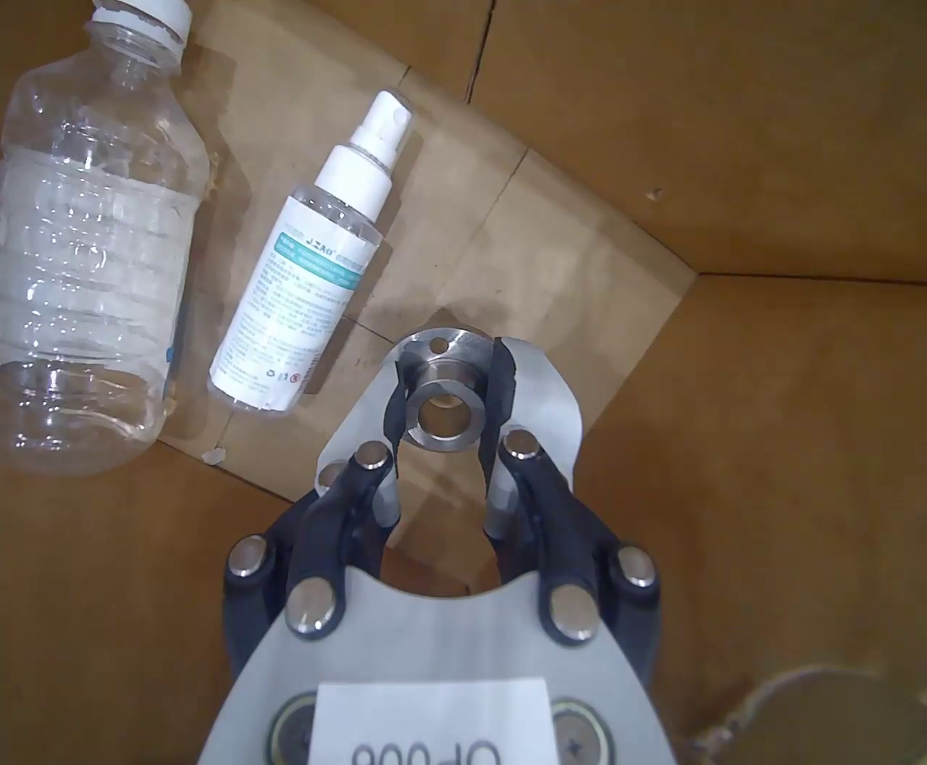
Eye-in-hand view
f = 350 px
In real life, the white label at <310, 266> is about 8.1 centimetres long.
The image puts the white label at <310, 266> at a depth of 13.2 centimetres.
